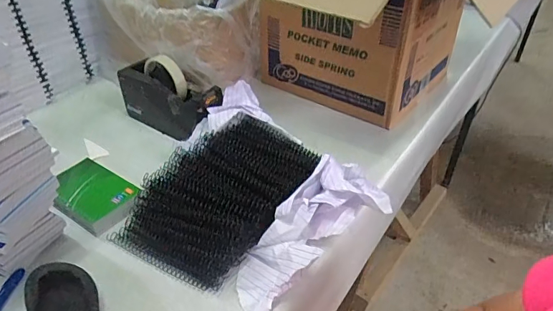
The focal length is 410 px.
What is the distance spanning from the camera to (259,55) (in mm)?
786

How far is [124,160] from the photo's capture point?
25.26 inches

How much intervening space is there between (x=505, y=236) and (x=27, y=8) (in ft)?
5.201

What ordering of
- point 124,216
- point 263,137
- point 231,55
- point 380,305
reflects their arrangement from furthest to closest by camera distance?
point 380,305 > point 231,55 > point 263,137 > point 124,216

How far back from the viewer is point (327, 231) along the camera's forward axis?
49.8 centimetres

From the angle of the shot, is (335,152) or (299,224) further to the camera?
(335,152)

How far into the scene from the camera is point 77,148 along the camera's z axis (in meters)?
0.659

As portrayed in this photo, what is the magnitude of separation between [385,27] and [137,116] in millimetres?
439

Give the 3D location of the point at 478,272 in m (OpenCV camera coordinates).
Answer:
(0.675, 0.392, 1.360)

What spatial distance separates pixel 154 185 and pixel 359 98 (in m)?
0.379

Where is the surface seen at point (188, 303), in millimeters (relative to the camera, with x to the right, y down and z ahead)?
(-97, 163, 447)

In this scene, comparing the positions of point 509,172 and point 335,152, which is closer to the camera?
point 335,152

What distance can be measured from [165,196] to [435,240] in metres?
1.229

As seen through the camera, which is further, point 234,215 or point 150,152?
point 150,152

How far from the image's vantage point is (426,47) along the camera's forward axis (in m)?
0.697

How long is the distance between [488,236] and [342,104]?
1086 mm

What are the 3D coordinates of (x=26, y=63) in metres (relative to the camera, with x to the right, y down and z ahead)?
(-0.440, -0.162, 0.717)

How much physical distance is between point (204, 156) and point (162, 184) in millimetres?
67

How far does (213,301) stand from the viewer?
0.449m

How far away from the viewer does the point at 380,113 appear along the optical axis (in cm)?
70.3

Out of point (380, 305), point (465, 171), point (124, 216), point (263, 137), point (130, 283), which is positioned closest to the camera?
point (130, 283)

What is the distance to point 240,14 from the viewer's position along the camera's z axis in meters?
0.733

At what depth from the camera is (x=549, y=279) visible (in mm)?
286
